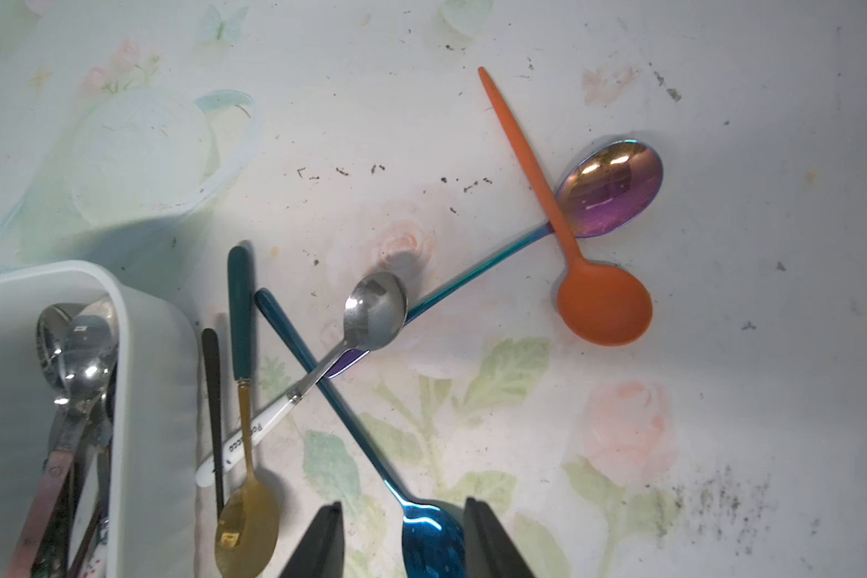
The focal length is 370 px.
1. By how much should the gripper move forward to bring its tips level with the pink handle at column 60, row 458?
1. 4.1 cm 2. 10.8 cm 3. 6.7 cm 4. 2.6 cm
2.
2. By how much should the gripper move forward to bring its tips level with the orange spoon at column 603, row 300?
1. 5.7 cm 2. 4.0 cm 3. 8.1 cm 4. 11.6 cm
4.
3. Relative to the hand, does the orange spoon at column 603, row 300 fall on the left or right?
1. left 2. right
2.
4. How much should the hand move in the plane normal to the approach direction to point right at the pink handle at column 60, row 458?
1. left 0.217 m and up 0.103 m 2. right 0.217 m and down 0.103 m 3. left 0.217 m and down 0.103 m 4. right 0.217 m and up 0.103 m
3.
